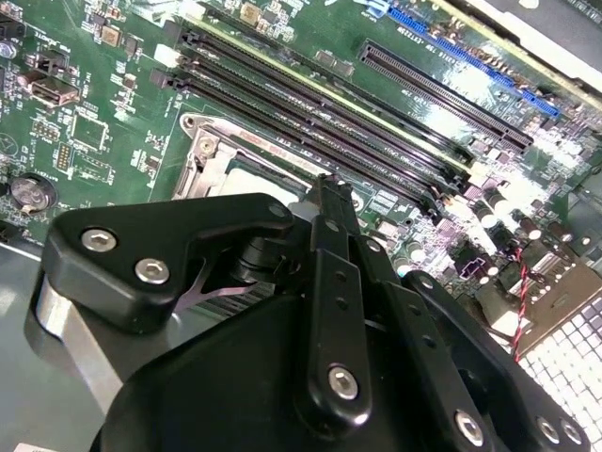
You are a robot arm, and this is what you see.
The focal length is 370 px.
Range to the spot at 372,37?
about 0.159 meters
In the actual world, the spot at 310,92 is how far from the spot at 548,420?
about 0.145 meters
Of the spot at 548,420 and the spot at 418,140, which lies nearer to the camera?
the spot at 548,420
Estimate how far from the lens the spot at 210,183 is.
about 0.192 meters
